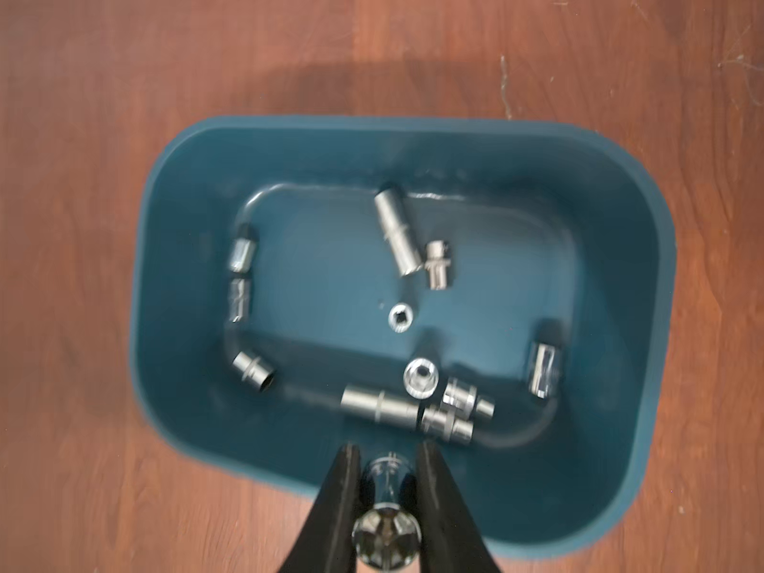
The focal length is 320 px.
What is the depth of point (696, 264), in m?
0.171
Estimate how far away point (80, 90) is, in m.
0.260
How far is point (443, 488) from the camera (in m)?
0.075
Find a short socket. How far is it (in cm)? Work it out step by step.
Pixel: (257, 371)
Opposite edges: (235, 358), (271, 381)
Apparent span = √((271 - 235)² + (381 - 358)²) = 43 px
Real span ≈ 2.9 cm
Distance = focal length × real span / apparent span = 320 × 2.9 / 43 = 21.6 cm
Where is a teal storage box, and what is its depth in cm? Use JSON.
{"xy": [546, 209], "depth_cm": 18.2}
